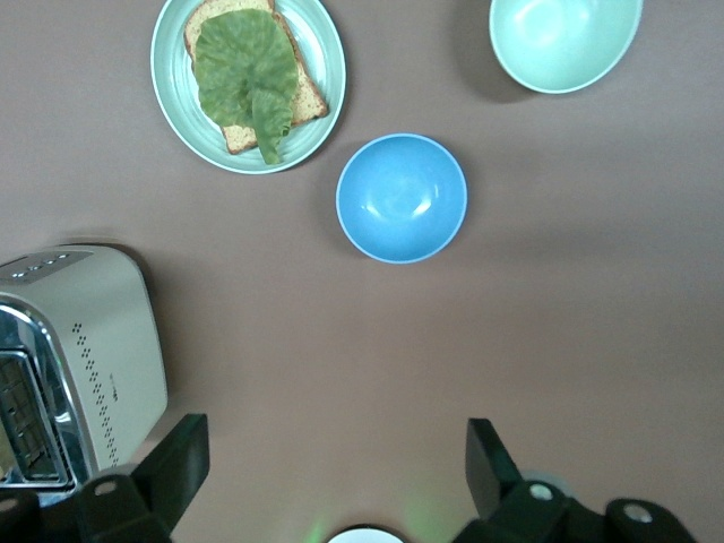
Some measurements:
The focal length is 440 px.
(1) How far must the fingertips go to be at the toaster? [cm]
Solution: 36.1 centimeters
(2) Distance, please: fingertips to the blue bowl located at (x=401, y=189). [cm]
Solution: 36.6 centimeters
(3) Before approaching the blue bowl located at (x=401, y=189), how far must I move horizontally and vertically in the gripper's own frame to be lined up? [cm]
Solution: 4.9 centimeters to the right, 13.0 centimeters up
